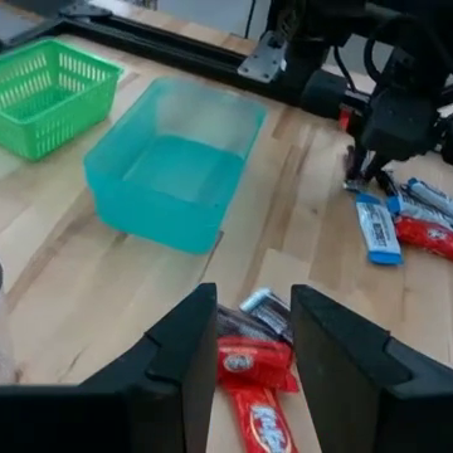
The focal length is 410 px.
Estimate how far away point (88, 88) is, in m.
0.420
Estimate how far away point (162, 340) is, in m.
0.072
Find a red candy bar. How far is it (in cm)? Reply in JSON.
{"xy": [263, 428], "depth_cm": 25.7}
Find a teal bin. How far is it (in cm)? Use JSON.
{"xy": [166, 161], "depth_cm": 44.9}
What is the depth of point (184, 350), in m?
0.068
